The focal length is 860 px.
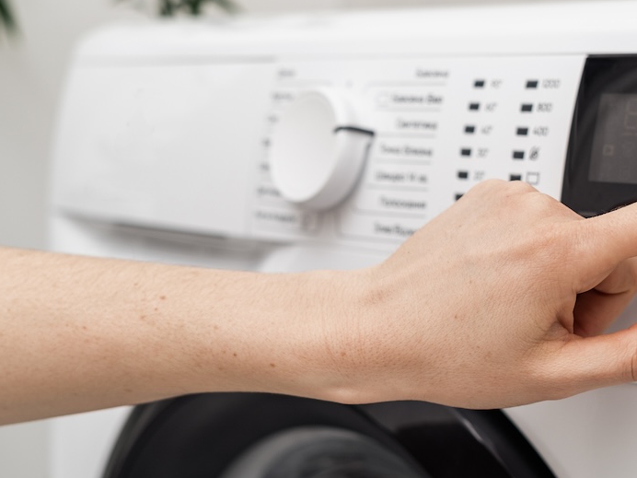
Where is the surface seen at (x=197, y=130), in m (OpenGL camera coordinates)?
(-0.08, 0.07, -0.55)

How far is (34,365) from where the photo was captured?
0.43m

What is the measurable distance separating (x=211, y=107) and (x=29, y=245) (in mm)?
739

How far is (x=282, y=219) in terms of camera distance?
0.50 metres

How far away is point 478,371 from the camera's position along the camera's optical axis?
336 millimetres

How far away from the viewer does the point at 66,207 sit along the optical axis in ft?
2.17

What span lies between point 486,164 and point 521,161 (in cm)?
2

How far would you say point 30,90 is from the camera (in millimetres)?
1157

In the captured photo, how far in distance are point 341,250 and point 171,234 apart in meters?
0.16

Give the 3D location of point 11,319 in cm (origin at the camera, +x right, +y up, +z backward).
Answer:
(-15, -4, -44)

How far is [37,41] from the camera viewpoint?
1.15 metres

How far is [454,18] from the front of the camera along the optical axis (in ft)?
1.47

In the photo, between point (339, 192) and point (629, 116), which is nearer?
point (629, 116)

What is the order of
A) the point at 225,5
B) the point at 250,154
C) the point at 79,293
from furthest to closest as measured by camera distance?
the point at 225,5 > the point at 250,154 > the point at 79,293

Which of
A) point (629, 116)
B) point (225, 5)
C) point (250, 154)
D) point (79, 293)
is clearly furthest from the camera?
point (225, 5)

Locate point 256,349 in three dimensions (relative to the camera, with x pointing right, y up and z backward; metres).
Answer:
(-0.03, -0.05, -0.38)

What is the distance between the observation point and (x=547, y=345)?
326mm

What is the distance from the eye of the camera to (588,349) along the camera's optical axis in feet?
1.05

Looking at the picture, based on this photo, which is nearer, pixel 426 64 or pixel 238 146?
pixel 426 64

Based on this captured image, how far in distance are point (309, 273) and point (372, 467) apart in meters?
0.22

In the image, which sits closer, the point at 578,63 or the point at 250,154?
the point at 578,63

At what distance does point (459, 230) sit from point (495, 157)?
67 millimetres

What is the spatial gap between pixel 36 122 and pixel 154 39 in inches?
24.2
